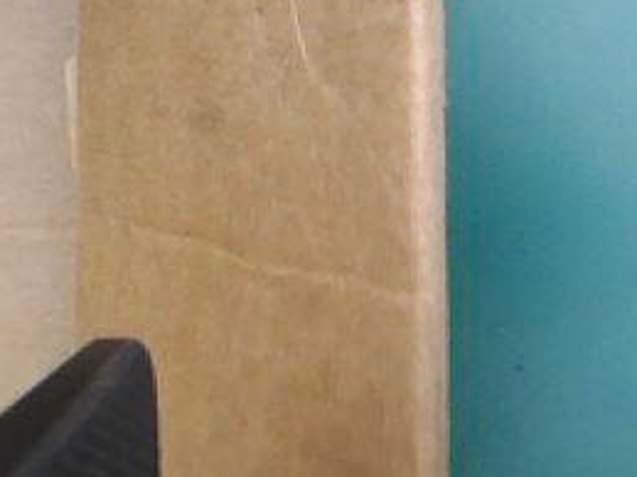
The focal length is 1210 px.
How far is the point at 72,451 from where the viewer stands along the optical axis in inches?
4.01

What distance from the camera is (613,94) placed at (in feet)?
0.554

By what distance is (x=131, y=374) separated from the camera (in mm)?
114

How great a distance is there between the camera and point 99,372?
11.2cm

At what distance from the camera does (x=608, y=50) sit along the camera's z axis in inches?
6.61
